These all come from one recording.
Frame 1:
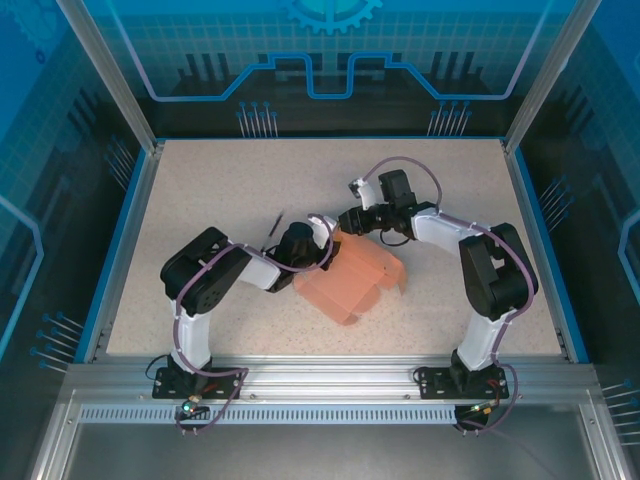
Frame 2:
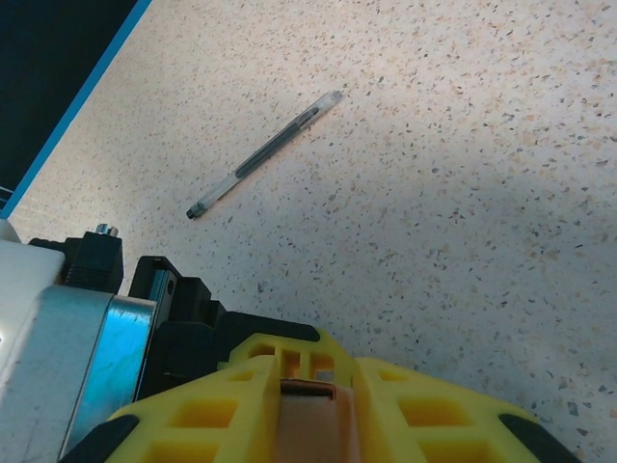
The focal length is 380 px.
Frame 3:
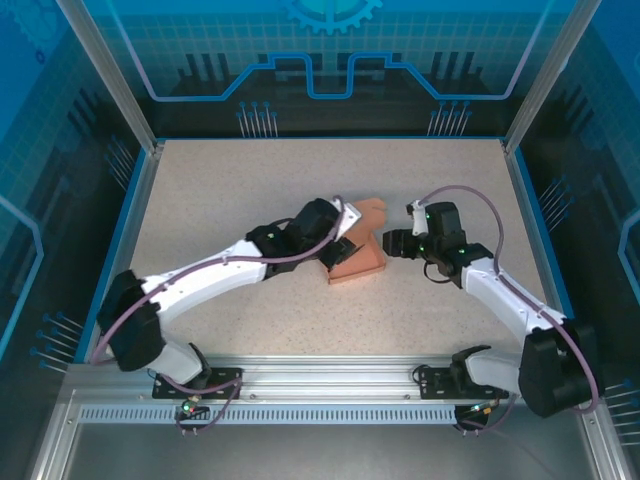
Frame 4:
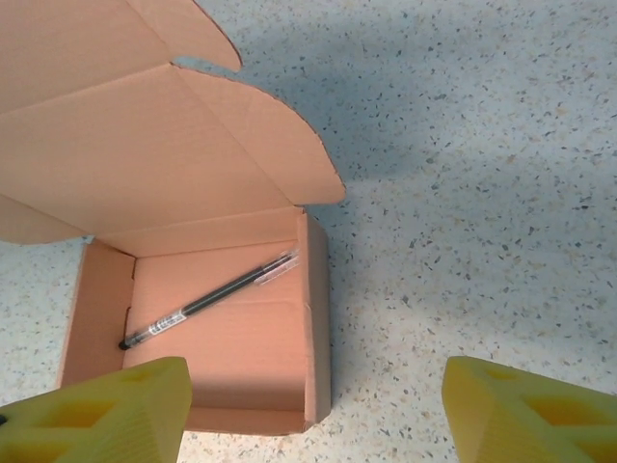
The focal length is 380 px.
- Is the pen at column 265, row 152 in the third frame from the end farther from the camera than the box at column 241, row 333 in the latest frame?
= yes
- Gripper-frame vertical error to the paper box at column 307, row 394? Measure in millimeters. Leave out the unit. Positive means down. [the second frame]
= 8
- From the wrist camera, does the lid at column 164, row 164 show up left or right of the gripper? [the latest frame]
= left
